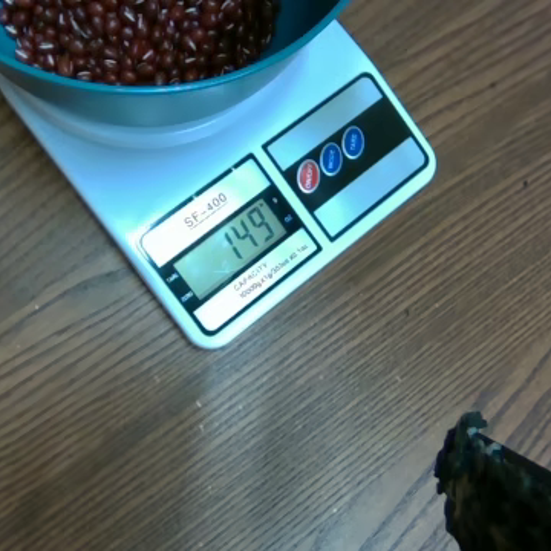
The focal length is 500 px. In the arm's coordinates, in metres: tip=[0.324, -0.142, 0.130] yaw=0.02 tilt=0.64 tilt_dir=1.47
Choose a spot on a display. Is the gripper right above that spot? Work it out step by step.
Display: pixel (253, 230)
Going straight down, the gripper lands at: (185, 401)
Offset right in the image ~ 0.029 m
Offset up in the image ~ 0.077 m
Image right, in the arm's axes = (cos(yaw), sin(yaw)) = (cos(0.02), sin(0.02)) = (1.000, 0.020)
Image up, in the arm's axes = (-sin(yaw), cos(yaw)) = (-0.020, 1.000)
Move = offset right * image right + offset up * image up = 0.029 * (1.000, 0.020) + 0.077 * (-0.020, 1.000) = (0.027, 0.078) m
Goal = tip + move = (0.324, -0.142) + (0.027, 0.078) = (0.351, -0.064) m
Length of the move = sqrt(0.027**2 + 0.078**2) = 0.083 m
Lined up (within 0.02 m)? 0.083 >= 0.02, so no
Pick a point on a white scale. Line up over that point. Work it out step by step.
White scale: pixel (233, 198)
Going straight down, the gripper lands at: (185, 401)
Offset right in the image ~ 0.020 m
Offset up in the image ~ 0.092 m
Image right, in the arm's axes = (cos(yaw), sin(yaw)) = (cos(0.02), sin(0.02)) = (1.000, 0.020)
Image up, in the arm's axes = (-sin(yaw), cos(yaw)) = (-0.020, 1.000)
Move = offset right * image right + offset up * image up = 0.020 * (1.000, 0.020) + 0.092 * (-0.020, 1.000) = (0.018, 0.092) m
Goal = tip + move = (0.324, -0.142) + (0.018, 0.092) = (0.342, -0.050) m
Length of the move = sqrt(0.018**2 + 0.092**2) = 0.094 m
Lined up before the move (within 0.02 m)? 0.094 >= 0.02, so no
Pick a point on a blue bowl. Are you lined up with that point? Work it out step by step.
Blue bowl: pixel (127, 106)
Going straight down, the gripper lands at: (185, 401)
Offset right in the image ~ -0.023 m
Offset up in the image ~ 0.097 m
Image right, in the arm's axes = (cos(yaw), sin(yaw)) = (cos(0.02), sin(0.02)) = (1.000, 0.020)
Image up, in the arm's axes = (-sin(yaw), cos(yaw)) = (-0.020, 1.000)
Move = offset right * image right + offset up * image up = -0.023 * (1.000, 0.020) + 0.097 * (-0.020, 1.000) = (-0.025, 0.097) m
Goal = tip + move = (0.324, -0.142) + (-0.025, 0.097) = (0.299, -0.045) m
Length of the move = sqrt((-0.025)**2 + 0.097**2) = 0.100 m
Lined up (within 0.02 m)? 0.100 >= 0.02, so no
